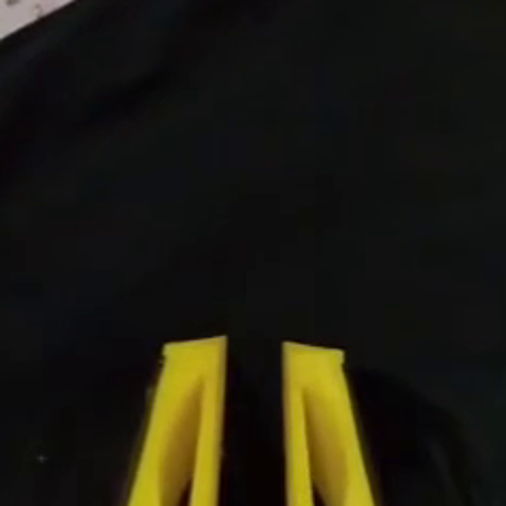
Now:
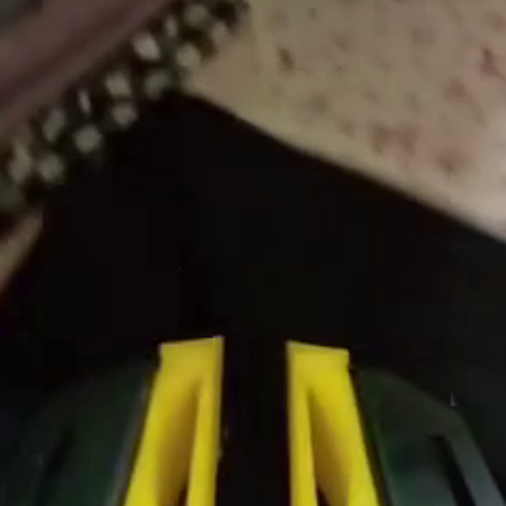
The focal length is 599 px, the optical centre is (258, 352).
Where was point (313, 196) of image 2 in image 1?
out of view
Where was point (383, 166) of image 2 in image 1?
out of view
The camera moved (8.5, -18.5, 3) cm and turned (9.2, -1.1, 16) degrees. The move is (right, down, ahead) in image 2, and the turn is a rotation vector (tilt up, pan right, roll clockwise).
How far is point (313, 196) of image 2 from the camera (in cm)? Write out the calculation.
Match in image 1: out of view, so can't triangulate
Estimated depth ≈ 27.9 cm
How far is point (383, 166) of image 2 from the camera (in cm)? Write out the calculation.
Match in image 1: out of view, so can't triangulate
Estimated depth ≈ 28.5 cm
